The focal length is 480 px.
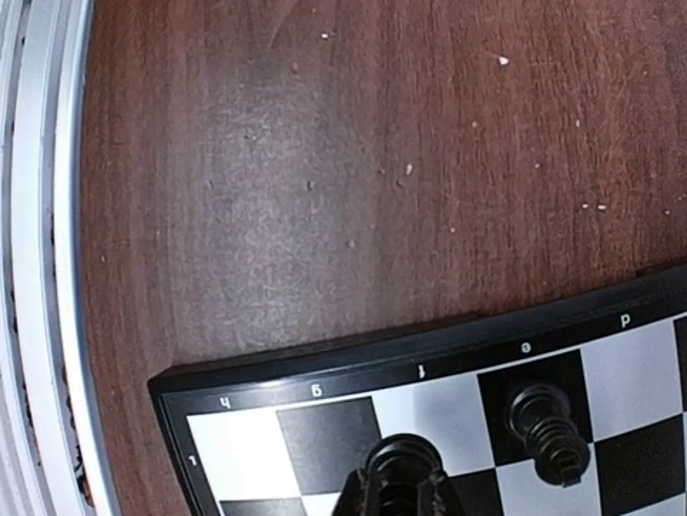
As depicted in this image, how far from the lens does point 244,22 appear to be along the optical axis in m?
0.161

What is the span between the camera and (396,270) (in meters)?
0.154

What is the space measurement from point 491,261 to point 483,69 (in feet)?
0.207

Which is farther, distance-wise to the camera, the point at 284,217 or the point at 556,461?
the point at 284,217

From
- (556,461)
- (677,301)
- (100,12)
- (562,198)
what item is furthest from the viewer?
(100,12)

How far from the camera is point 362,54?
15.3cm

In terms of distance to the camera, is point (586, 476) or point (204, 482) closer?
point (586, 476)

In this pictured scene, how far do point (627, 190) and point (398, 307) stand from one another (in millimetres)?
85

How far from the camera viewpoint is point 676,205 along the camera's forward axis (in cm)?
13.4

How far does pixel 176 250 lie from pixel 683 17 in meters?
0.205

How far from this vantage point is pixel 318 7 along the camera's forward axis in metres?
0.155

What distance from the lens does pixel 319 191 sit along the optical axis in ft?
0.518

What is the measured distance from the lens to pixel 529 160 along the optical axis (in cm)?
14.4

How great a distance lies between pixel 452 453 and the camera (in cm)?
13.6

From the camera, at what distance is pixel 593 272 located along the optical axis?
14.1cm

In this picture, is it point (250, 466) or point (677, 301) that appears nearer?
point (677, 301)

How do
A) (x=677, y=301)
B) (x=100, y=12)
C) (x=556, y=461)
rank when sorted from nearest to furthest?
(x=556, y=461), (x=677, y=301), (x=100, y=12)

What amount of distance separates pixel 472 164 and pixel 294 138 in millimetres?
59

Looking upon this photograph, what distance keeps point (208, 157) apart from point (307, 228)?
0.146 ft

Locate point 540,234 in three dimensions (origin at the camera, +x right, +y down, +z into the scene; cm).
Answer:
(6.2, -0.7, 14.4)

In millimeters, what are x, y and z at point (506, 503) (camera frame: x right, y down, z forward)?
(49, 78, 133)

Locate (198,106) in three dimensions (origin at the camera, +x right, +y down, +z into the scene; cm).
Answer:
(-5.3, -5.4, 16.5)

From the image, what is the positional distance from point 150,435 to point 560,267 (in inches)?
6.49
